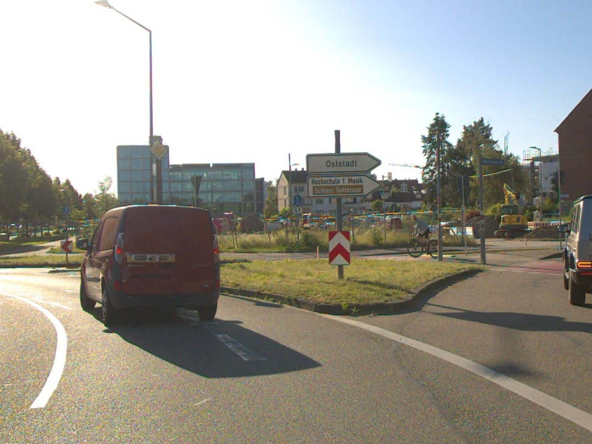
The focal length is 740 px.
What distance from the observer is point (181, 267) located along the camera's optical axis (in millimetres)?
11070

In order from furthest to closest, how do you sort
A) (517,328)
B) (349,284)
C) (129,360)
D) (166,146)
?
1. (166,146)
2. (349,284)
3. (517,328)
4. (129,360)

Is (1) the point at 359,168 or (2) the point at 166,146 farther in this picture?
(2) the point at 166,146

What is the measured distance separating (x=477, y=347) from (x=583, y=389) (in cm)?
241

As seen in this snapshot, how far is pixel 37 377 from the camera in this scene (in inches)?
297

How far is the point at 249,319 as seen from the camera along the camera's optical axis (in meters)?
11.6

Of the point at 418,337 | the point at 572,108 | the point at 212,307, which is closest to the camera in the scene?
the point at 418,337

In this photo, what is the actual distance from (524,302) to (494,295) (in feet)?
4.54

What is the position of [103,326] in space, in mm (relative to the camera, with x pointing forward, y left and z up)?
(11166, 2831, -1468)

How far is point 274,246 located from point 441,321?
28.1 m

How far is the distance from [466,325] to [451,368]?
125 inches

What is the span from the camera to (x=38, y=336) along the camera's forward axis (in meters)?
10.1

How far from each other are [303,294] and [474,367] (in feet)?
22.8

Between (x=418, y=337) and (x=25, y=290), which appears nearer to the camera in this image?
(x=418, y=337)

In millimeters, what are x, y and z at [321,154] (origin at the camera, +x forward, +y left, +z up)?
(17358, -609, 1504)

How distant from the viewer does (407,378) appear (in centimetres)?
705

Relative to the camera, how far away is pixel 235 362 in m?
8.06

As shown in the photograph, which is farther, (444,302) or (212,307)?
(444,302)

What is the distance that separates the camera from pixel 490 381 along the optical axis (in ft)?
22.6

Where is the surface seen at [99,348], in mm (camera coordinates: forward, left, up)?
(9044, 2335, -1441)

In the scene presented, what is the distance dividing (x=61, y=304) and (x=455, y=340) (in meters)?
8.17

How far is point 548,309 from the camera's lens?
1232cm

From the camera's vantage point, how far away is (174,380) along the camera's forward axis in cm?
724
